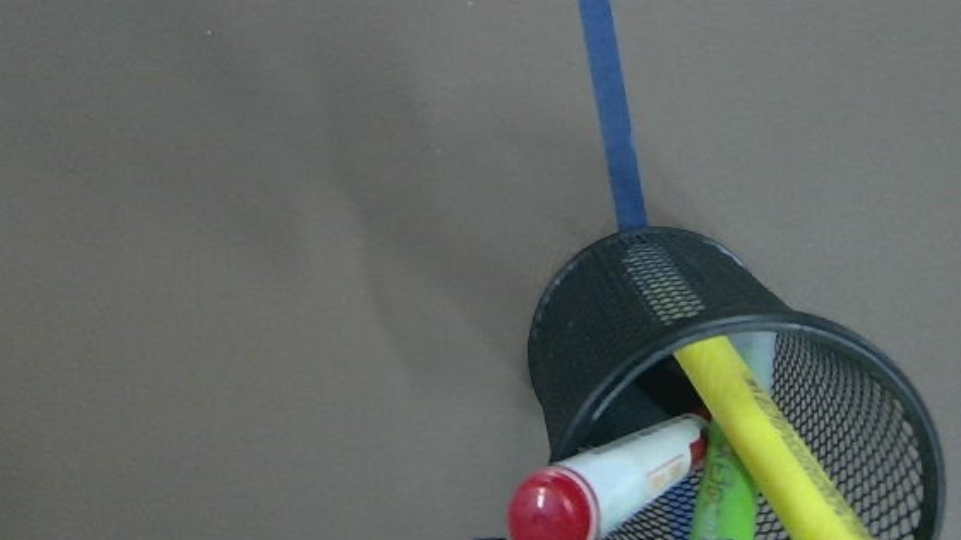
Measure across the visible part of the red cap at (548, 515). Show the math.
True size ≈ 1.6 cm
Edges: (509, 515), (596, 515)
Size in the image = 596 - 509 = 87 px
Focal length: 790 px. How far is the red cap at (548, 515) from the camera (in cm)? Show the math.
Depth = focal length * true size / size in the image = 790 * 1.6 / 87 = 14.5 cm
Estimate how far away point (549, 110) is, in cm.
25.4
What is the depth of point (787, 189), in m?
0.264
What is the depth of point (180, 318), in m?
0.253
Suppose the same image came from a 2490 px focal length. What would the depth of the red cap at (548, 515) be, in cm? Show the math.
Depth = focal length * true size / size in the image = 2490 * 1.6 / 87 = 45.8 cm
